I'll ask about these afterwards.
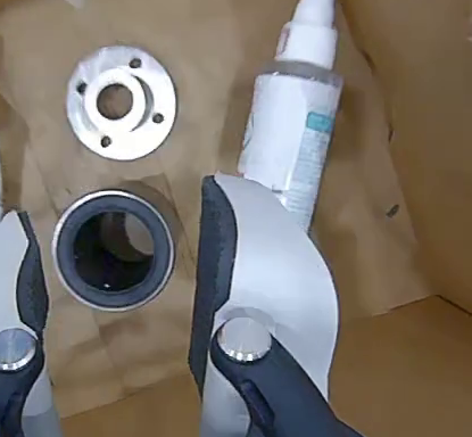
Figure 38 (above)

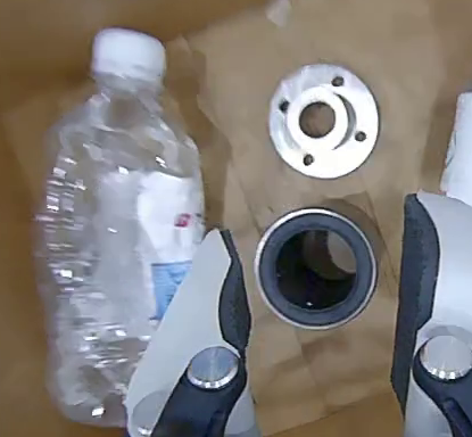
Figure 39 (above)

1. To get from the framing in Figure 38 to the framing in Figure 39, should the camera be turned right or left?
Left
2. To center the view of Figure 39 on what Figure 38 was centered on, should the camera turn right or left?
Right
